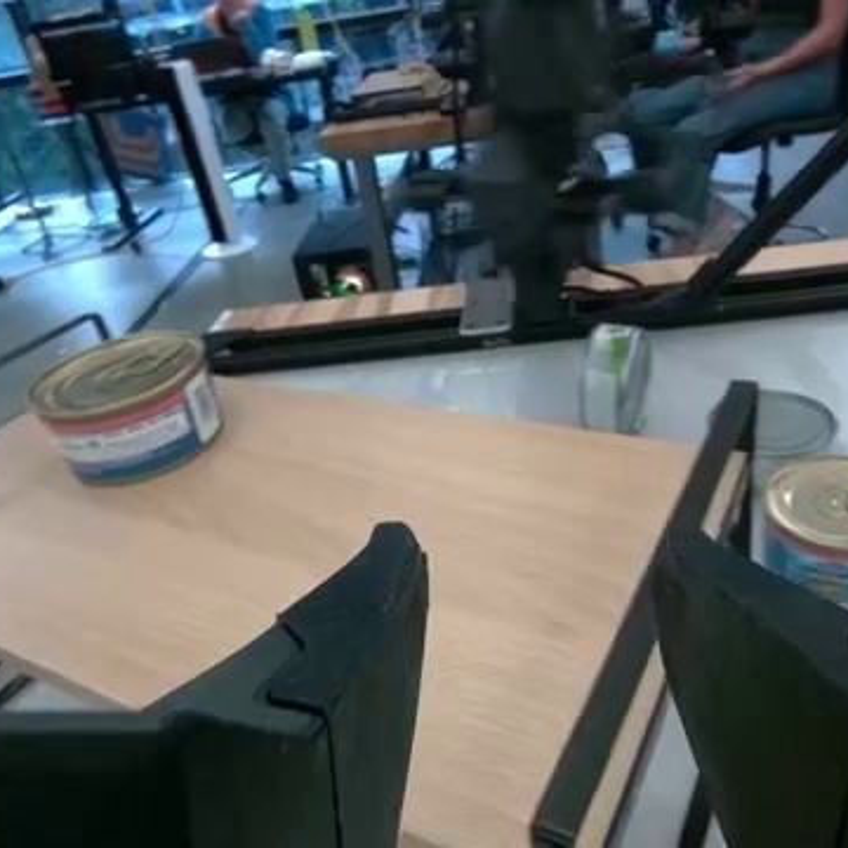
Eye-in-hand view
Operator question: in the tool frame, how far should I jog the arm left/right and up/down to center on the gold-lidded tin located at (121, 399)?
left: 17 cm, down: 5 cm
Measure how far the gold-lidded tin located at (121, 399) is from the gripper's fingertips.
30 cm
